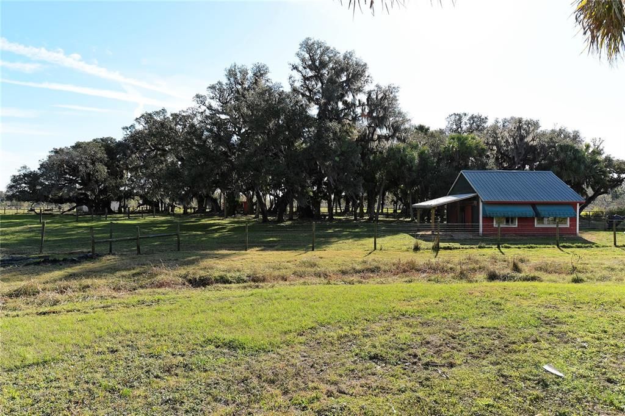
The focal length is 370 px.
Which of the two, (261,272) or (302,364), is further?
(261,272)

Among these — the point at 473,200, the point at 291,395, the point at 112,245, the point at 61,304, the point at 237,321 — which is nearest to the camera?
the point at 291,395

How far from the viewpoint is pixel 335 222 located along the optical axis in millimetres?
32781

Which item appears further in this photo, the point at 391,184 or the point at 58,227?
the point at 391,184

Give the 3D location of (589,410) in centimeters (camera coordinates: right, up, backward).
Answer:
(250, -184, -337)

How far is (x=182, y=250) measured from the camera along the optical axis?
50.5 feet

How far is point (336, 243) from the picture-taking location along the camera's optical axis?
18.5 m

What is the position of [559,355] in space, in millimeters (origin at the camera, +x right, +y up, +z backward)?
(2943, -1757, -4445)

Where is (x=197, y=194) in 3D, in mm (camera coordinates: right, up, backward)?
(-10905, 1302, -35344)

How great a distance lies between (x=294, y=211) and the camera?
152 feet

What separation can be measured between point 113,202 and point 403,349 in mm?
54134

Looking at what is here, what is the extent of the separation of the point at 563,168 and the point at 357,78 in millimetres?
19666

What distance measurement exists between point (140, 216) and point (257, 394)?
46.2 metres

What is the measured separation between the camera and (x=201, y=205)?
55562mm

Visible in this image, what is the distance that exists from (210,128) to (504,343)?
27.1 metres

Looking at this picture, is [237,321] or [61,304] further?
[61,304]

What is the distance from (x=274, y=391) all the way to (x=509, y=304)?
4693mm

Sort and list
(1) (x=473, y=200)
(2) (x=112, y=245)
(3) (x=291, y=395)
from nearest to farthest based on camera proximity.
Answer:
(3) (x=291, y=395), (2) (x=112, y=245), (1) (x=473, y=200)

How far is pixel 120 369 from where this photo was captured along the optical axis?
4.20 m

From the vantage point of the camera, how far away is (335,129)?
29.2 metres

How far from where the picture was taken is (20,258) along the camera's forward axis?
12289 mm

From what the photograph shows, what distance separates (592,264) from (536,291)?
5648 millimetres

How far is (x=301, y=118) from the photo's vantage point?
2762 centimetres
